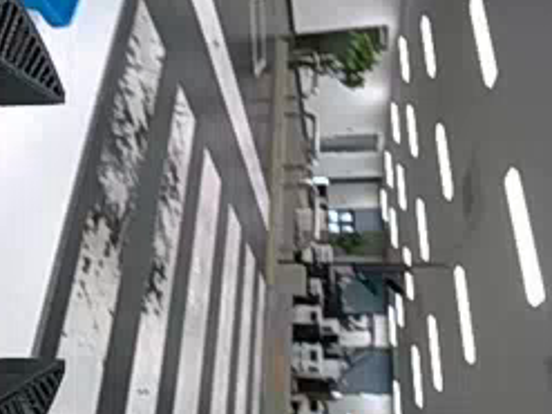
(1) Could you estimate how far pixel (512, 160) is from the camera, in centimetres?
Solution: In this image, the depth of pixel (512, 160) is roughly 485.1 centimetres.
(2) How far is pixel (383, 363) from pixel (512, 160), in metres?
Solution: Pixel (383, 363) and pixel (512, 160) sit about 8.945 metres from each other.
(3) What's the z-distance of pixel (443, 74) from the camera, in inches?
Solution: From the lens, pixel (443, 74) is about 297.2 inches away.
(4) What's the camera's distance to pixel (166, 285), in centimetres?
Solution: The distance from the camera to pixel (166, 285) is 297.0 centimetres.
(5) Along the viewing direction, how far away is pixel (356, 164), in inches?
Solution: Pixel (356, 164) sits 458.4 inches from the camera.
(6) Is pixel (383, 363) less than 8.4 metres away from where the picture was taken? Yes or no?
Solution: No
